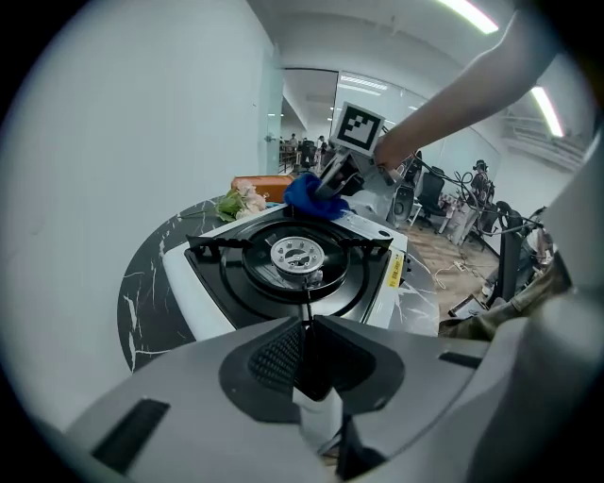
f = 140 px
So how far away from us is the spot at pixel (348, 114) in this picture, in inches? 6.0 in
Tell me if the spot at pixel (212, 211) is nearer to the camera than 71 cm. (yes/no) yes
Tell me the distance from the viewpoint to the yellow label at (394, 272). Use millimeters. 170 mm
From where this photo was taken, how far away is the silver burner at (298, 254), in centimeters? 16.1 cm
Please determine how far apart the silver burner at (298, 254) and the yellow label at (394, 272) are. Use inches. 5.1 in
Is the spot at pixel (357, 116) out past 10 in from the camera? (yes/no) no
